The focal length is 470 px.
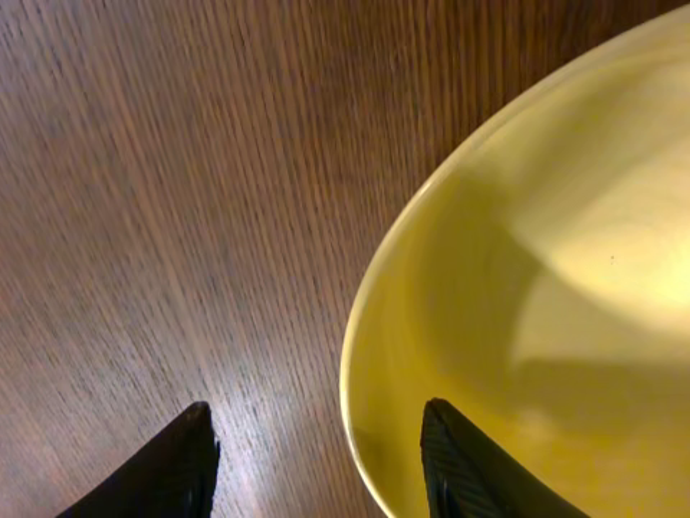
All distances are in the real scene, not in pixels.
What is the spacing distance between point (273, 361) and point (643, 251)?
9.9 centimetres

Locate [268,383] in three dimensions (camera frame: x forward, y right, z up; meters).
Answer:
(0.141, -0.024, -0.038)

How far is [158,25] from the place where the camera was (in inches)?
3.99

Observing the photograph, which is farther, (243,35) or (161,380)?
(161,380)

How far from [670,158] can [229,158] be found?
0.10m

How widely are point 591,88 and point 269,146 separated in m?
0.07

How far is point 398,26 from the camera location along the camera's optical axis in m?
0.10

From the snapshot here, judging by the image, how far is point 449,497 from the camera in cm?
8.0

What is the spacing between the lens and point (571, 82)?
90mm

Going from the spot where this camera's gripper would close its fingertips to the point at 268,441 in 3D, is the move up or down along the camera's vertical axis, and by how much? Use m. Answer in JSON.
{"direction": "down", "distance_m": 0.026}

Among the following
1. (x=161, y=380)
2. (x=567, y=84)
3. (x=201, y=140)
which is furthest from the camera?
(x=161, y=380)

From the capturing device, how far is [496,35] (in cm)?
9.7

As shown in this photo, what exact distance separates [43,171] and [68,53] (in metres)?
0.03

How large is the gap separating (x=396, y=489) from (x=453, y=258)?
0.05 meters

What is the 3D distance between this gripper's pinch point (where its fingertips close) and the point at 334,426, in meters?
0.06

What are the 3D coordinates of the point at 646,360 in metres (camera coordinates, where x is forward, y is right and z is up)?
(0.121, 0.076, -0.026)

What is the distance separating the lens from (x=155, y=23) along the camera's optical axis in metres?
0.10

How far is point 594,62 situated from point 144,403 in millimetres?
153

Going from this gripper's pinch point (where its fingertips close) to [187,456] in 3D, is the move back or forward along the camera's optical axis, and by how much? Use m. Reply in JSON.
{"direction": "back", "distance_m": 0.020}

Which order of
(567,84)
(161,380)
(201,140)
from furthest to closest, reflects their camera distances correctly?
(161,380)
(201,140)
(567,84)

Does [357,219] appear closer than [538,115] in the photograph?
No

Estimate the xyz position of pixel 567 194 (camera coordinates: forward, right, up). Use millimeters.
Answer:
(105, 49, 14)

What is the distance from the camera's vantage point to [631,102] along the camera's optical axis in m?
0.09

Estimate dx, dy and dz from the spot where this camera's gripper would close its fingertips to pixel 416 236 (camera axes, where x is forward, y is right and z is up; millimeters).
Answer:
(11, 21, 39)

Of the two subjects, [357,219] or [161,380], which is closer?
[357,219]

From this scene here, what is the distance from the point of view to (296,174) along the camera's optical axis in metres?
0.11

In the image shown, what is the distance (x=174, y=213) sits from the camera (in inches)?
4.75
